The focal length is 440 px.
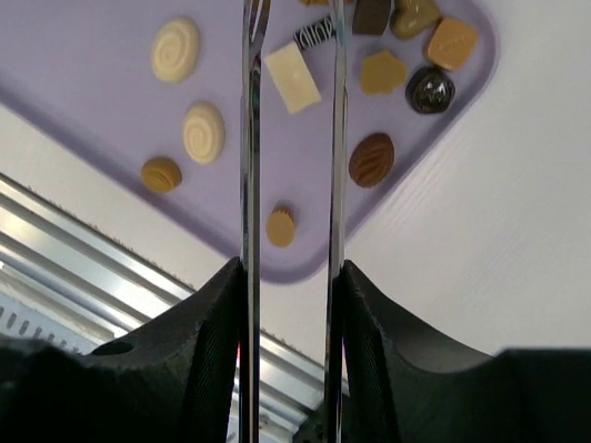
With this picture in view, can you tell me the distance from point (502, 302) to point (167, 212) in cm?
25.1

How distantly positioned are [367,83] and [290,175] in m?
0.077

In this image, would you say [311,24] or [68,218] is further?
[68,218]

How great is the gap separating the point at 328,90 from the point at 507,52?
107 mm

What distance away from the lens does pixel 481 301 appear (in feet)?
1.055

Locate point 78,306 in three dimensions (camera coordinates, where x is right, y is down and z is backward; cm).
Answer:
(-17.1, 6.7, -34.3)

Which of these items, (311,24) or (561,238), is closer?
(311,24)

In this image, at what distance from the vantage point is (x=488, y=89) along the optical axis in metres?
0.261

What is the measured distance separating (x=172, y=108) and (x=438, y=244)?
7.91 inches

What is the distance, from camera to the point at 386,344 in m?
0.077

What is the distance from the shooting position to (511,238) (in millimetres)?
300

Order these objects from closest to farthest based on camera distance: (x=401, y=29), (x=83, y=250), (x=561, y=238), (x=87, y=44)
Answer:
(x=401, y=29), (x=87, y=44), (x=561, y=238), (x=83, y=250)

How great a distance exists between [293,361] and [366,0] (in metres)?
0.266

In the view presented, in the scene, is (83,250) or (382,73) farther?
(83,250)

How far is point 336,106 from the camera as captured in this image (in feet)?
0.866

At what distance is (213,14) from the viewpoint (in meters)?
0.251

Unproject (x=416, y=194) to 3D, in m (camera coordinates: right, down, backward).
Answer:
(0.081, -0.018, -0.290)

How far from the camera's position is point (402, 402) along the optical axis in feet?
0.180

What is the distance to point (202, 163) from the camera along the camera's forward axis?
28.8 centimetres

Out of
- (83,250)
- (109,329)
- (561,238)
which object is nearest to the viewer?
(561,238)

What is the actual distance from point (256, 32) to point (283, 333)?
0.219m

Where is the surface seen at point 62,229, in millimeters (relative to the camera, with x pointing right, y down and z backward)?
(-170, 6, -317)

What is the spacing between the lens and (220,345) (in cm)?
9.3
